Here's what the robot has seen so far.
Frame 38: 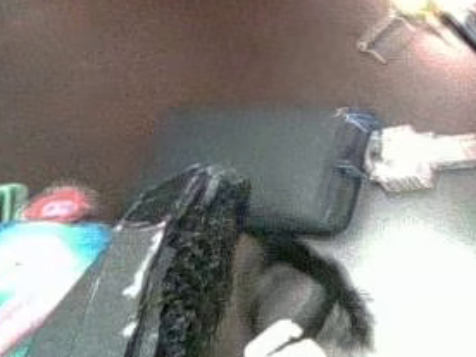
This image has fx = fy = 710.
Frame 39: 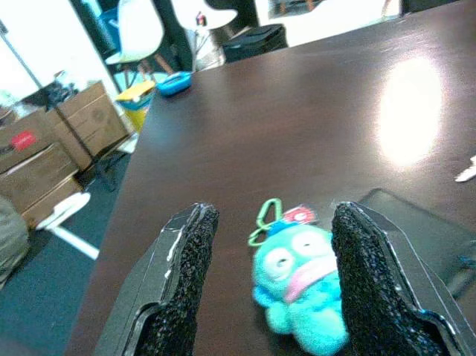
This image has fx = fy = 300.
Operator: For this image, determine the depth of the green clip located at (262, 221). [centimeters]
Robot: Roughly 28.9 centimetres
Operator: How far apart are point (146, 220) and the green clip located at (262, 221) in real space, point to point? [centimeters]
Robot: Roughly 13.6 centimetres
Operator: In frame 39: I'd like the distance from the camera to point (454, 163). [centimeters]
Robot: Roughly 28.4 centimetres
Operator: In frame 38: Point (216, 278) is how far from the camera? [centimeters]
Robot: Roughly 9.6 centimetres
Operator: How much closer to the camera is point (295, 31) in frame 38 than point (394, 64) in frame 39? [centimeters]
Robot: 13.1 centimetres
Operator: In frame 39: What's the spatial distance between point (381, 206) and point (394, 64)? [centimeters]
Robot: Roughly 30.4 centimetres
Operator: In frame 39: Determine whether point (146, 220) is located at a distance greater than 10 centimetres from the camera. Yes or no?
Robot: Yes
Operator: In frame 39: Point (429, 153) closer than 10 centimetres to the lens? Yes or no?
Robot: No
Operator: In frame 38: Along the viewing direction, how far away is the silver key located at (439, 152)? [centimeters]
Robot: Roughly 25.8 centimetres
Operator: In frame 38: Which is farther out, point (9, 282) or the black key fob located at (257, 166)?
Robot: The black key fob located at (257, 166)
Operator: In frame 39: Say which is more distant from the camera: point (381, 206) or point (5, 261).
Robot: Point (5, 261)
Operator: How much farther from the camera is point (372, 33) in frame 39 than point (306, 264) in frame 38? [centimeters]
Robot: 32.5 centimetres
